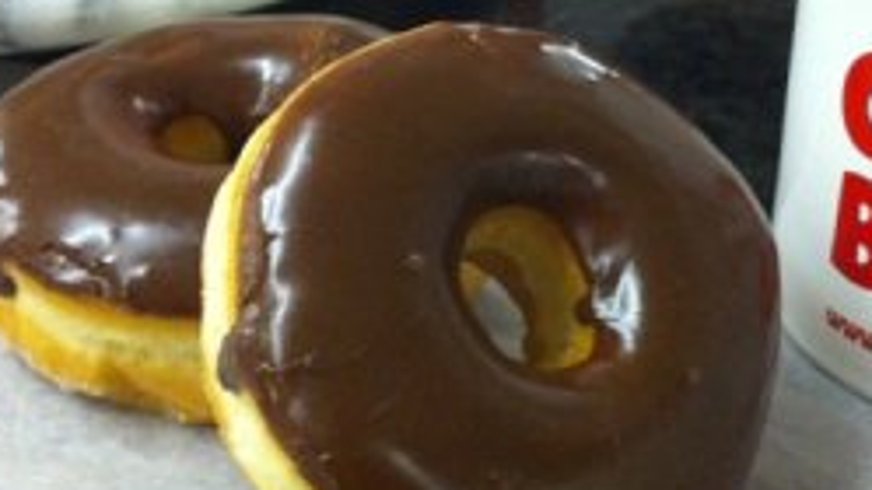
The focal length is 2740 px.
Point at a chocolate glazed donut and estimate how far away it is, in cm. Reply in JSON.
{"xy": [124, 194], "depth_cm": 48.3}
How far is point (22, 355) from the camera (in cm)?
49.5
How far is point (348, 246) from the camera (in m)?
0.444
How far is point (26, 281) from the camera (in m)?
0.486
